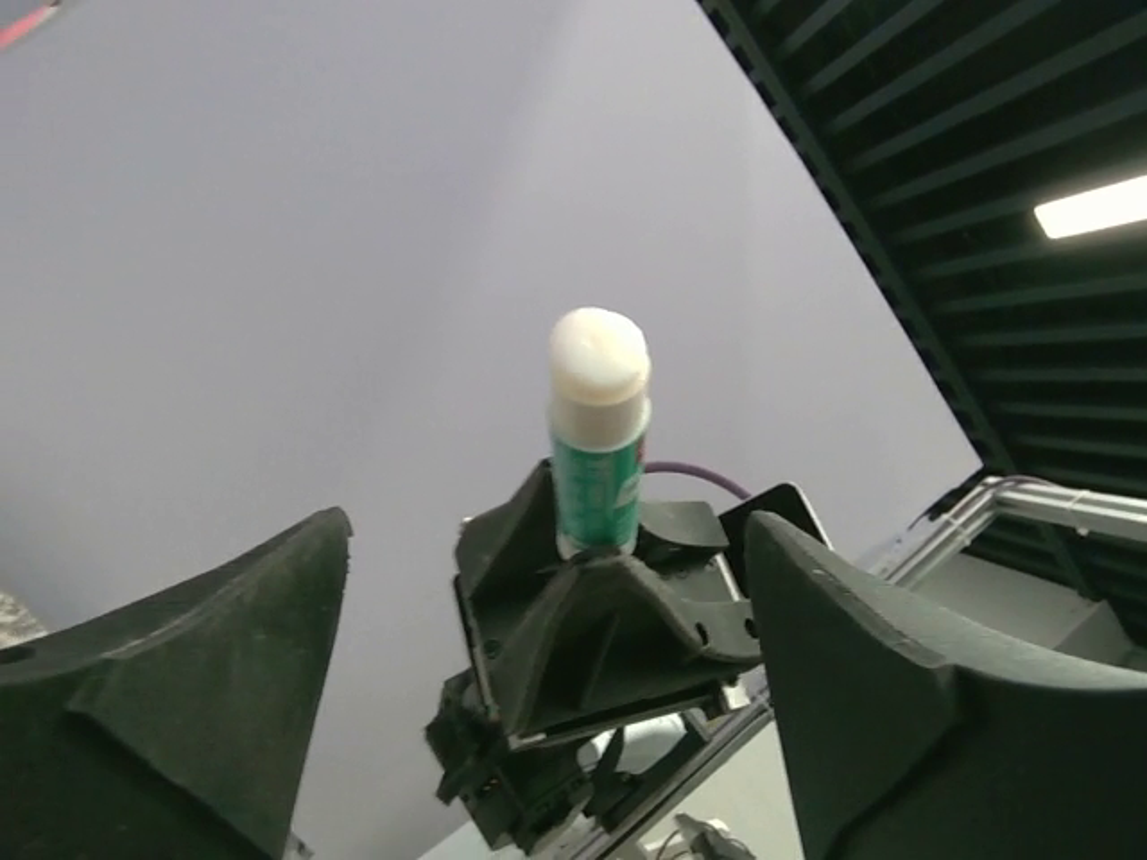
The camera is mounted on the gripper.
* **the glue stick distance from lens:** 0.118 meters
* **grip width for the glue stick:** 0.018 meters
